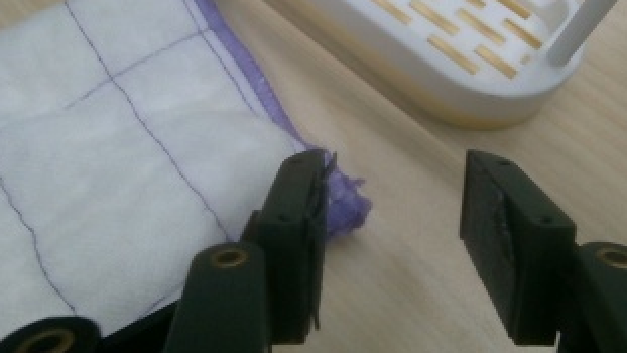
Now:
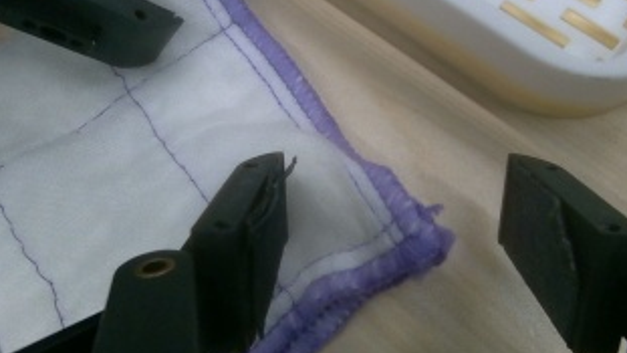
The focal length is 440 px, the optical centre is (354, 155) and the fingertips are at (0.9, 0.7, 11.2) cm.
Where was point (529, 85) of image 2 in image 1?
[445, 100]
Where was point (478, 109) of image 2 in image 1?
[407, 119]
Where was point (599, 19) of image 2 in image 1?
[503, 55]
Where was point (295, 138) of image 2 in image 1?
[253, 123]
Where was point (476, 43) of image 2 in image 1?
[406, 64]
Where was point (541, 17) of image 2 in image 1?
[459, 49]
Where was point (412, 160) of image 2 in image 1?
[349, 153]
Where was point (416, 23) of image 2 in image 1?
[361, 46]
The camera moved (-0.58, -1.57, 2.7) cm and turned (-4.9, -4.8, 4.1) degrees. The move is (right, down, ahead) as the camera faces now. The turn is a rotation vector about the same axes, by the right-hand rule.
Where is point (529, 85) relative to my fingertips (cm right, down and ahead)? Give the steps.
In image 1: (445, 100)
Lens distortion: small
Without the rotation = (445, 100) rotated by (4.9, 4.8, -4.1) degrees = (480, 52)
Disparity in x = 480 - 529 = -49 px
Pixels from centre = 480 - 354 = 126 px
Depth = (focal length * move right - pixels from centre * move ahead) / disparity = (440 * (-0.58) - 126 * 2.7) / (-49) = (-255.2 - 340.2) / (-49) = -595.4 / (-49) = 12.2 cm
Right of the camera = (x - centre x) * depth / focal length = (529 - 354) * 12.2 / 440 = 4.9 cm
Down from the camera = (y - centre y) * depth / focal length = (85 - 155) * 12.2 / 440 = -1.9 cm
Offset = (right, down, depth) - fingertips = (4.9, -1.9, 12.2) - (0.9, 0.7, 11.2) = (4.0, -2.6, 1.0) cm
Between the fingers? no
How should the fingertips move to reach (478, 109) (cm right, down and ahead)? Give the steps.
In image 1: (407, 119)
Lens distortion: small
Without the rotation = (407, 119) rotated by (4.9, 4.8, -4.1) degrees = (442, 75)
Disparity in x = 442 - 478 = -36 px
Pixels from centre = 442 - 354 = 88 px
Depth = (focal length * move right - pixels from centre * move ahead) / disparity = (440 * (-0.58) - 88 * 2.7) / (-36) = (-255.2 - 237.6) / (-36) = -492.8 / (-36) = 13.7 cm
Right of the camera = (x - centre x) * depth / focal length = (478 - 354) * 13.7 / 440 = 3.9 cm
Down from the camera = (y - centre y) * depth / focal length = (109 - 155) * 13.7 / 440 = -1.4 cm
Offset = (right, down, depth) - fingertips = (3.9, -1.4, 13.7) - (0.9, 0.7, 11.2) = (3.0, -2.1, 2.5) cm
Between the fingers? no
